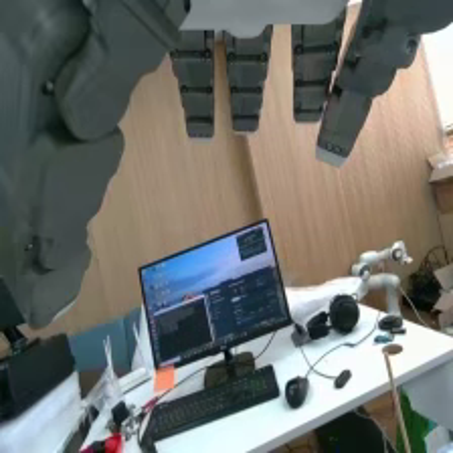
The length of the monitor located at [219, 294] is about 535 mm.
